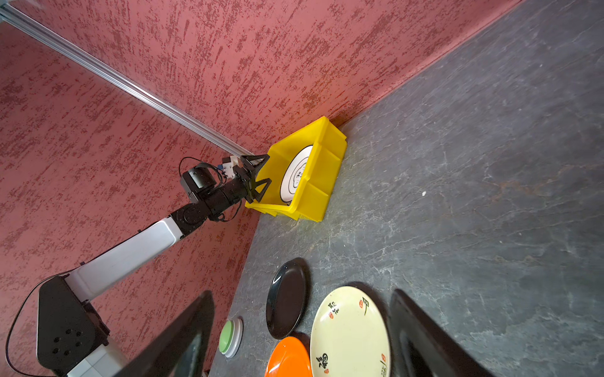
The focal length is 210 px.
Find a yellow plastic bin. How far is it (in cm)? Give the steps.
Position in the image: (319, 135)
Endpoints: (283, 214), (313, 121)
Span in the image = √((313 − 283)² + (214 − 121)²) = 98 px
Actual span ≈ 25.4 cm
Distance = focal length × actual span ÷ span in the image = 210 × 25.4 ÷ 98 = 54.4 cm
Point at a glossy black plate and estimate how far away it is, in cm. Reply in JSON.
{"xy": [286, 300], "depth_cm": 48.6}
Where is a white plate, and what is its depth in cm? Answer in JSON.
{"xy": [349, 335], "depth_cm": 33.1}
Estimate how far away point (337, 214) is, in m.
0.482
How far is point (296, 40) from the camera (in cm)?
49.8
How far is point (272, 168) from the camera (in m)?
0.818
